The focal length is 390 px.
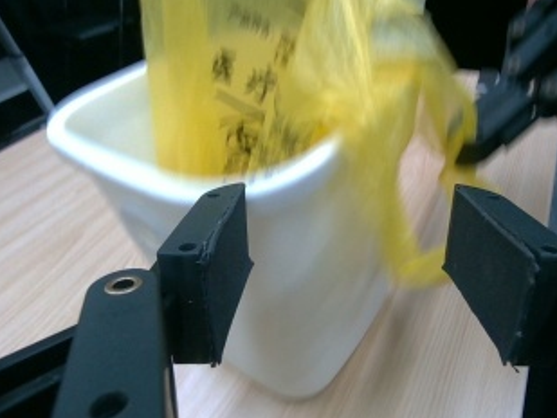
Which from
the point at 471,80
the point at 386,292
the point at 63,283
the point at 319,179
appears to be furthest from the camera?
the point at 471,80

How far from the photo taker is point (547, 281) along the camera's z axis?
0.218 feet

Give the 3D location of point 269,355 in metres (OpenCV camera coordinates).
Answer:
(-0.004, 0.068, 0.183)

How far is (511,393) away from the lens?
0.636 feet

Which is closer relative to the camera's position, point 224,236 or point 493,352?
point 224,236

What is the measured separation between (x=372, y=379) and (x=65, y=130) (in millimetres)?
192

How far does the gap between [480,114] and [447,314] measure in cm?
13.1

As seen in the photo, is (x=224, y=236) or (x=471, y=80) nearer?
(x=224, y=236)

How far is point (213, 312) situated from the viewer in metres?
0.078

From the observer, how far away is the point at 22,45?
6.094ft

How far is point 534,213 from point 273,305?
0.789 feet

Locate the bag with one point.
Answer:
(296, 74)

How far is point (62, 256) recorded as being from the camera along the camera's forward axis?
344 millimetres

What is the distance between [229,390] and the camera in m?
0.228

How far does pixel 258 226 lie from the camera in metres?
0.117

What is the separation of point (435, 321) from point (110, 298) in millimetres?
213

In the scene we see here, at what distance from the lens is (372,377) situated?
216mm

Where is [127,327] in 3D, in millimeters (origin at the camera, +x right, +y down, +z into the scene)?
(-23, 18, 63)
